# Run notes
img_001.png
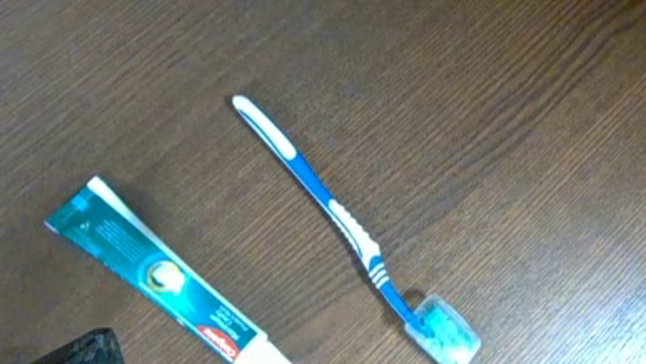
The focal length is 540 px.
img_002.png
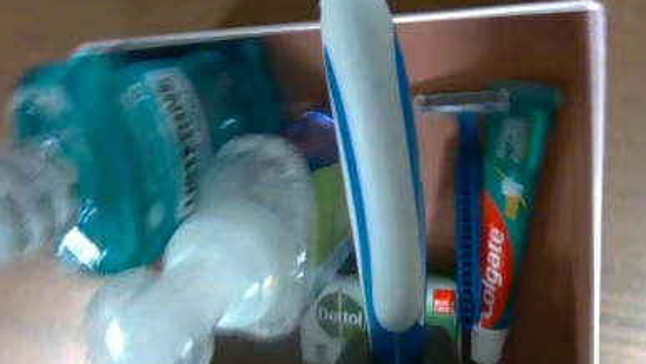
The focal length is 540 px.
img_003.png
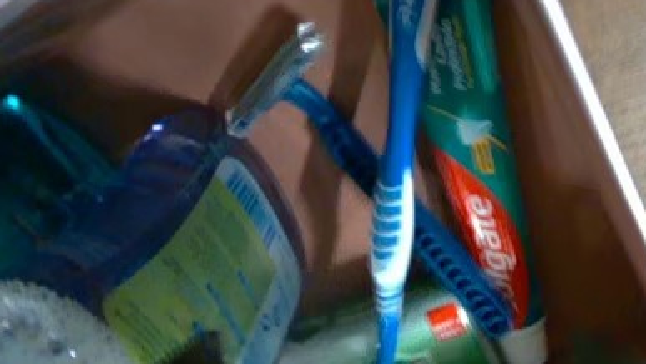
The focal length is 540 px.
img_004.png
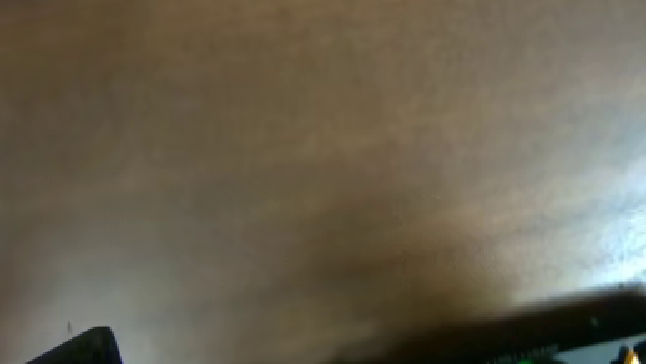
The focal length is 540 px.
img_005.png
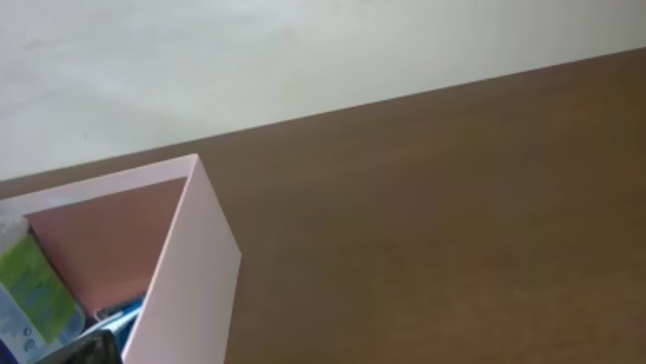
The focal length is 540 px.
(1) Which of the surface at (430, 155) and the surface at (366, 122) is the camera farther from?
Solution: The surface at (366, 122)
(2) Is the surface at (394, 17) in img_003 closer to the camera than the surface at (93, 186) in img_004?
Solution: Yes
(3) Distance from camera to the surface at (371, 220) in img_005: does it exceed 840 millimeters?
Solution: No
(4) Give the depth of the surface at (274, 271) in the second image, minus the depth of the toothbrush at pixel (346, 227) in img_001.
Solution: -100 millimeters
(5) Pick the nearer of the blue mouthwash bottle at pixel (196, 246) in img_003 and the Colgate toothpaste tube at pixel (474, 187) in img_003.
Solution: The blue mouthwash bottle
